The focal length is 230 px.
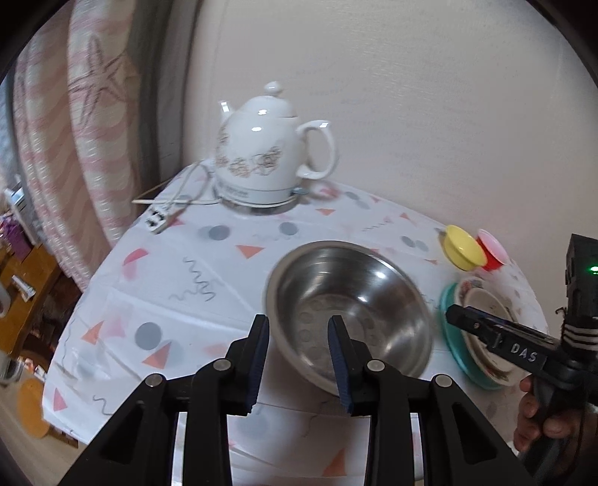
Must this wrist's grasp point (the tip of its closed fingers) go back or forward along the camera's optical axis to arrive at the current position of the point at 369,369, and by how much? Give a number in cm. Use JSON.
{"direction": "back", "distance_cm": 5.7}

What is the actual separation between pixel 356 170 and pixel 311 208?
0.165m

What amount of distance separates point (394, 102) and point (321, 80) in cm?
14.6

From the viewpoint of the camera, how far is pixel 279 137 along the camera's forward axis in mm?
279

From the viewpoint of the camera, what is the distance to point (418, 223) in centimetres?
45.8

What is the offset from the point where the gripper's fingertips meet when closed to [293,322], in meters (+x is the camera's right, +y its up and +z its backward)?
(-0.004, -0.030, -0.105)

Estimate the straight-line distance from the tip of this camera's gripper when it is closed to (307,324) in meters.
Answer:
0.115

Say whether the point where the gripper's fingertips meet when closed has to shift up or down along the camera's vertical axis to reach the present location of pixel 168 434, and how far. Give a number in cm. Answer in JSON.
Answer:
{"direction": "down", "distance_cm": 1.8}

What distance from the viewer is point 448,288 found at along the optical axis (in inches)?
12.44

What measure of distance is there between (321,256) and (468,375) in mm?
256

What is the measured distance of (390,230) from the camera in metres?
0.406

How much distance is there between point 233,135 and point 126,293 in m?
0.246

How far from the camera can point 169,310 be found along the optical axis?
213mm

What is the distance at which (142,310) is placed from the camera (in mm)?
203

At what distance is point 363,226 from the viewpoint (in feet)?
1.277

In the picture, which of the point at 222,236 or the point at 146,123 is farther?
the point at 146,123

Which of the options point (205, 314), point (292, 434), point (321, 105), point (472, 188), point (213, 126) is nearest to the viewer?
point (292, 434)

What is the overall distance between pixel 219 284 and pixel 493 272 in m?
0.597

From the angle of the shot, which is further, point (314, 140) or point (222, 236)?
point (314, 140)

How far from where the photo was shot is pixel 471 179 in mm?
423

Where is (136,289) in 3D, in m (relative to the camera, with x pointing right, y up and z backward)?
(-0.185, -0.033, -0.217)

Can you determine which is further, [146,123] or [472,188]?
[472,188]

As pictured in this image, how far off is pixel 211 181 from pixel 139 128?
0.714 ft

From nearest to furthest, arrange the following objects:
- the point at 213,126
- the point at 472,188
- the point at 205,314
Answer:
the point at 205,314
the point at 213,126
the point at 472,188

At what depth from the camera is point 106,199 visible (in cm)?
28.3

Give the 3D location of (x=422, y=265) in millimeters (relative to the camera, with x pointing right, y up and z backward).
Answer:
(219, -8, -358)

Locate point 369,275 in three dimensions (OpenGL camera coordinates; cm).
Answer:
(8.7, -1.8, -26.6)
